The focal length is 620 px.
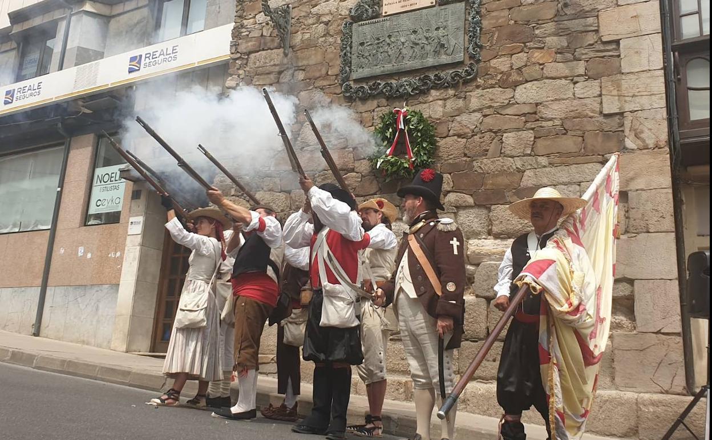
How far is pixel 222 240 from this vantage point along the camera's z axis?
5.64m

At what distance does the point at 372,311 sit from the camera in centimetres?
486

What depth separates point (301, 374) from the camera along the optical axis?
284 inches

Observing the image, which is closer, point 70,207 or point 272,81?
point 272,81

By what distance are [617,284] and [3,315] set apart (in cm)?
1100

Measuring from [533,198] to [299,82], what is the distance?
5.28 metres

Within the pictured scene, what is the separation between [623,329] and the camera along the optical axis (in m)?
5.91

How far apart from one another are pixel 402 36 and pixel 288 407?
4.83m

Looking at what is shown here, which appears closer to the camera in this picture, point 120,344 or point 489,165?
point 489,165

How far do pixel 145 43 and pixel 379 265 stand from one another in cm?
852

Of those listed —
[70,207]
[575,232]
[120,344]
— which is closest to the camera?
[575,232]

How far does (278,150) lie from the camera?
841 centimetres

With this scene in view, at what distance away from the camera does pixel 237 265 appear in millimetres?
5020

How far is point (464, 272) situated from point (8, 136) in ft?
40.9

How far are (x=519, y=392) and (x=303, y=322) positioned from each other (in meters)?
2.13

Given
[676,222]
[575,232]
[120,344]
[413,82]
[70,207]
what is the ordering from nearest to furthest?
[575,232] → [676,222] → [413,82] → [120,344] → [70,207]

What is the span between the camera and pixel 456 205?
23.3 feet

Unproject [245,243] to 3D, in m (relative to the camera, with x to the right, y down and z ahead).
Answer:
(-0.91, 0.19, 5.12)

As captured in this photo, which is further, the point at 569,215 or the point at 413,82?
the point at 413,82

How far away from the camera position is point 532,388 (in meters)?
3.73

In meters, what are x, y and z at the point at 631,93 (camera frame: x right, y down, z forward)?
(2.86, -1.31, 6.45)

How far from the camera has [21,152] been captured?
13.3 m

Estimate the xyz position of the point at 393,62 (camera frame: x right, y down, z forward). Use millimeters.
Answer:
(472, -1986, 7859)
